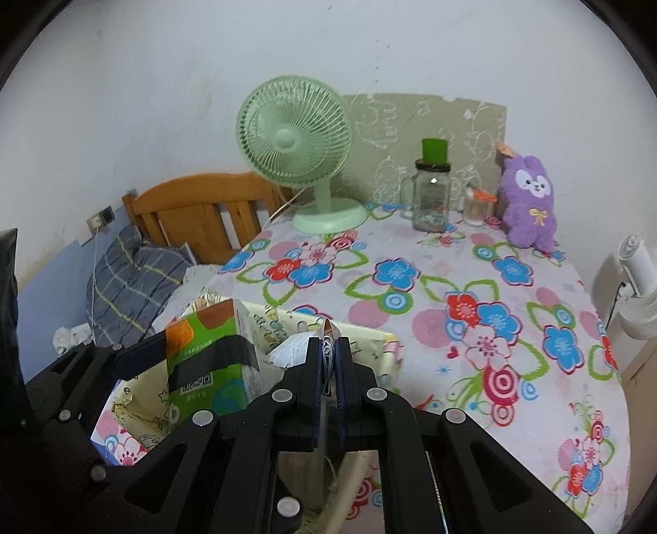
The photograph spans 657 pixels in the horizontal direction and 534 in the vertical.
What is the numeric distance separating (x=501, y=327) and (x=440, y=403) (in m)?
0.14

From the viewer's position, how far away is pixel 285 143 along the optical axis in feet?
1.22

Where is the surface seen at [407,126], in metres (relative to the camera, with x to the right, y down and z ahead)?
(0.185, -0.356, 0.481)

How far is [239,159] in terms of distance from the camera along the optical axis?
674 millimetres

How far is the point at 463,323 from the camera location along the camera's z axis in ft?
0.95

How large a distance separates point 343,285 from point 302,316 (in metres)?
0.19

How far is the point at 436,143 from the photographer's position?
382mm

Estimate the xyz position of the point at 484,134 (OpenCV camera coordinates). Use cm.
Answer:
(35.8, -33.4, 41.8)

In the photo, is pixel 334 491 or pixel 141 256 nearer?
pixel 334 491

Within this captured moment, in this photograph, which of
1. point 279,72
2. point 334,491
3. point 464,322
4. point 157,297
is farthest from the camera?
point 157,297

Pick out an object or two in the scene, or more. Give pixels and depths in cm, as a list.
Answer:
- white packet [294, 349]: 13.9 cm
- fabric basket [283, 325]: 21.2 cm

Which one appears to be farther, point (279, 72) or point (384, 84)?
point (279, 72)

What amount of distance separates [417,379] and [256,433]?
8.89 inches

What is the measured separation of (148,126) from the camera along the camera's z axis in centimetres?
66.9

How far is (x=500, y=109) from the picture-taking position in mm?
363

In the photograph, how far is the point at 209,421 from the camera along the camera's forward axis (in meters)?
0.06

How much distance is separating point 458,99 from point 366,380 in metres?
0.60

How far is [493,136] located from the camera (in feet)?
1.34
